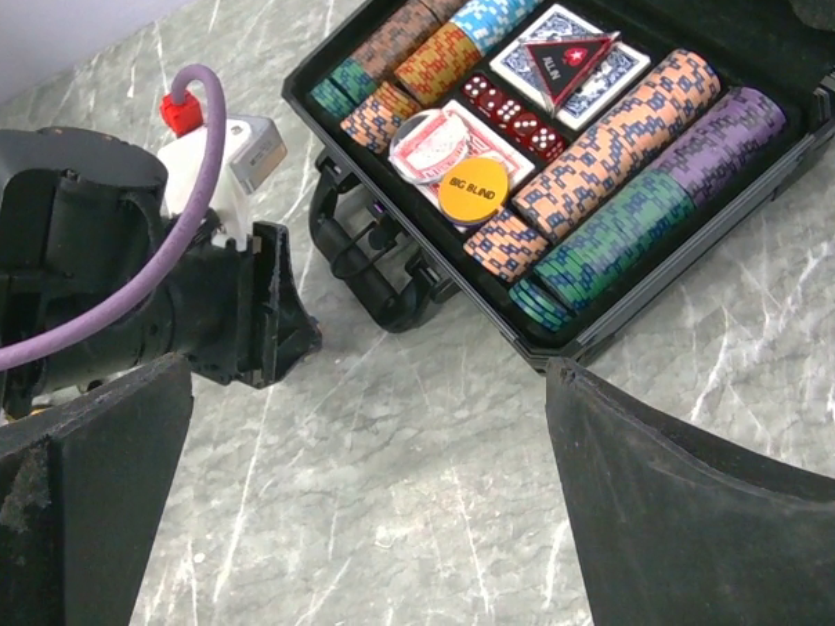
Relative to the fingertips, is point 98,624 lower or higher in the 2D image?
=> lower
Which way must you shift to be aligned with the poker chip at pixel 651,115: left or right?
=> right
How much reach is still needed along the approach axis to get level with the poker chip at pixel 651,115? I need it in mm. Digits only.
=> 228
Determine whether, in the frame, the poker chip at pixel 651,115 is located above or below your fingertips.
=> above
